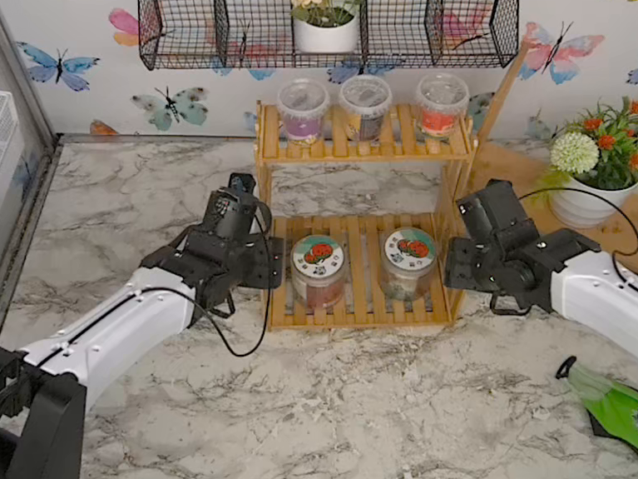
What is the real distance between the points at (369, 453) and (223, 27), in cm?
68.9
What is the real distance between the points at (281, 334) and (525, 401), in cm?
37.0
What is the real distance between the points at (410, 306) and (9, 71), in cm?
79.8
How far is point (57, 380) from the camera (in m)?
0.46
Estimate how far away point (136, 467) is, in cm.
84.9
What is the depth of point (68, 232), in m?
1.09
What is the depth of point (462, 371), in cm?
93.5
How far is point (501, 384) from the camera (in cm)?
92.3
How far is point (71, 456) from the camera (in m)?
0.47
